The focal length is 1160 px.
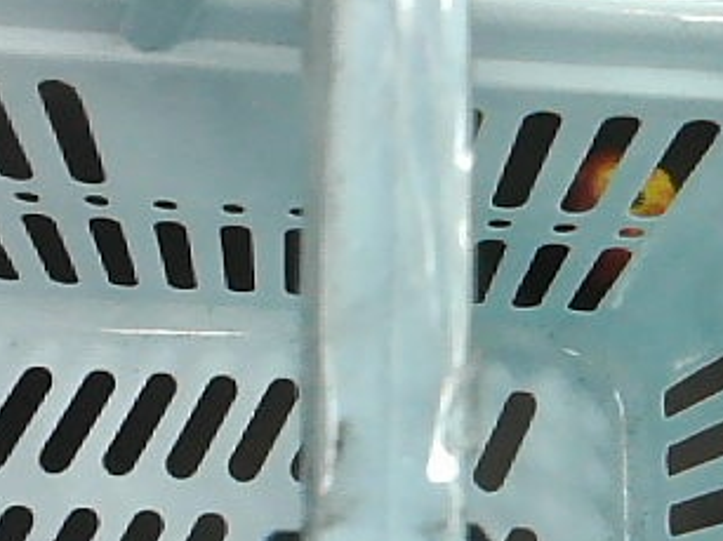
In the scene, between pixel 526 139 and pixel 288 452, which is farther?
pixel 288 452

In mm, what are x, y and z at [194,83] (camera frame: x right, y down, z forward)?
(-33, -37, 236)

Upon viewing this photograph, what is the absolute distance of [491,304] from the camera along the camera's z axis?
1.111 feet

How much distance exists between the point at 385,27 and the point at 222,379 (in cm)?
24.6

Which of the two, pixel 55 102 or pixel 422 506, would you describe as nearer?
pixel 422 506

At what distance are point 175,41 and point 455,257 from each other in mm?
141

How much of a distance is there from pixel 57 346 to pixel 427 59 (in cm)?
25.8

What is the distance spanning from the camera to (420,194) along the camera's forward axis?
0.100 meters

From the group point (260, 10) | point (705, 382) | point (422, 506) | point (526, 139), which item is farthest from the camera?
point (705, 382)

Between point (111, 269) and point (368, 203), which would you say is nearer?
point (368, 203)

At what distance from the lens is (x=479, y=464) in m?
0.334

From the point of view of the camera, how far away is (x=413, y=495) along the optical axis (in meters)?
0.093

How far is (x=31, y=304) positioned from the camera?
34.3 centimetres

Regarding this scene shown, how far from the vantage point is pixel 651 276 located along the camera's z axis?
30.4 centimetres

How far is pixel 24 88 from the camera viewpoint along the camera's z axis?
0.241 meters

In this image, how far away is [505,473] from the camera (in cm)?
33.2

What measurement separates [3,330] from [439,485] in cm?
27.1

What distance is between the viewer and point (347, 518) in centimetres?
9.2

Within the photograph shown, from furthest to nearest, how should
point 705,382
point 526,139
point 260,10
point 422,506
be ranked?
1. point 705,382
2. point 526,139
3. point 260,10
4. point 422,506

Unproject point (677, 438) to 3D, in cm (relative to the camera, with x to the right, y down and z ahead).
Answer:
(8.6, 4.6, 31.4)

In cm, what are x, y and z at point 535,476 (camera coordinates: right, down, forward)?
(5.0, 6.0, 33.3)

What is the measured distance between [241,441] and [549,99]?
0.148m
